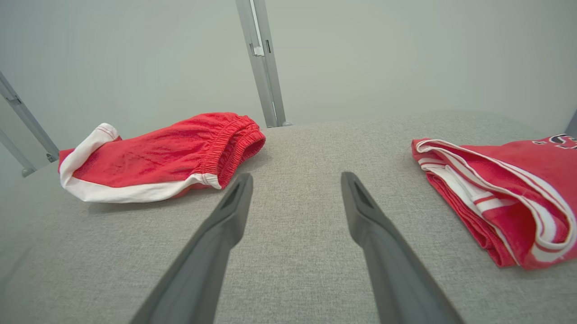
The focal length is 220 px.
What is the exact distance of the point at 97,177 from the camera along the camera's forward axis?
0.949 ft

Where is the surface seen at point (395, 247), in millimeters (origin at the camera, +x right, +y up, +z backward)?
(34, -27, -69)

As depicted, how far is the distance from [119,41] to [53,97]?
394mm

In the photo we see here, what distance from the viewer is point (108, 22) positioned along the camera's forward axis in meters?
0.603

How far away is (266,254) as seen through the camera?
0.210 metres

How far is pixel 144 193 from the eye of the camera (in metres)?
0.277

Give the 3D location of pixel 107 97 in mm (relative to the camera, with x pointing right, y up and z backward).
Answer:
(-623, 219, -742)

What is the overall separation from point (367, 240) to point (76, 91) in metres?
1.043

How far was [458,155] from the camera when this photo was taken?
0.242 metres

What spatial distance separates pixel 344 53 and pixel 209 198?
53.0cm

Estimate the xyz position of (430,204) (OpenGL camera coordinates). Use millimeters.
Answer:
(148, -45, -227)

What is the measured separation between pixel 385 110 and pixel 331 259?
588 millimetres

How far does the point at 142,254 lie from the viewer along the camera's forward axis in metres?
0.230

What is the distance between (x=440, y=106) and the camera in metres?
0.628

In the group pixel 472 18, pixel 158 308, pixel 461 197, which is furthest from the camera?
pixel 472 18

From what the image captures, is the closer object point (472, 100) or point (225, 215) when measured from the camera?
point (225, 215)

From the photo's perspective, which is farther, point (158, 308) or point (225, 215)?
point (225, 215)

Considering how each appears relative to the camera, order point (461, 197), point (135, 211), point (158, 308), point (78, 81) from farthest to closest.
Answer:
point (78, 81) → point (135, 211) → point (461, 197) → point (158, 308)

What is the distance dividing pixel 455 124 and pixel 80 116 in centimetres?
114.2

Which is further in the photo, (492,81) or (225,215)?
(492,81)

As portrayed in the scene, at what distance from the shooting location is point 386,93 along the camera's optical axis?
2.092ft

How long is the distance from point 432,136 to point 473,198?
0.516ft

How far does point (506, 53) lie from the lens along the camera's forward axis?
521 mm
